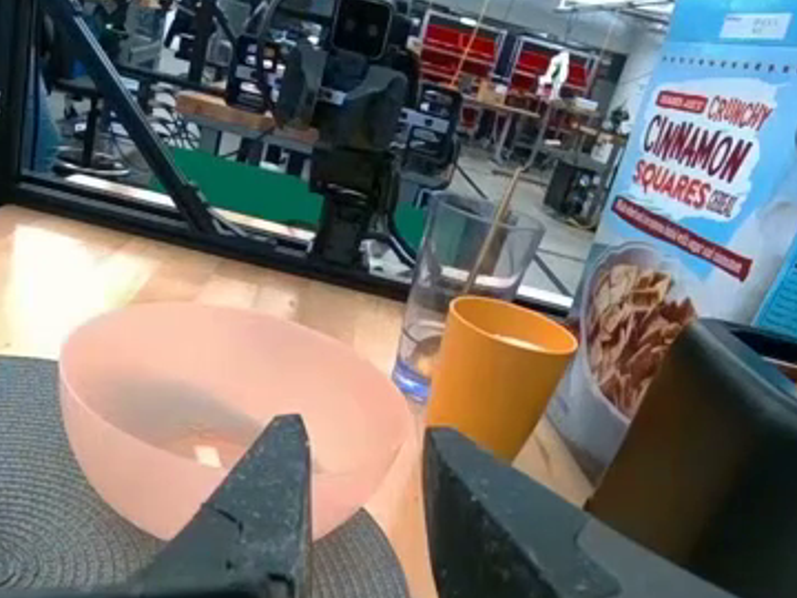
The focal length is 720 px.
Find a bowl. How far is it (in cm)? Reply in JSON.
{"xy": [180, 370], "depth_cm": 42.3}
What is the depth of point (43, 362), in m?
0.461
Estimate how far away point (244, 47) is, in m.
0.576
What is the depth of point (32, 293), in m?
0.555
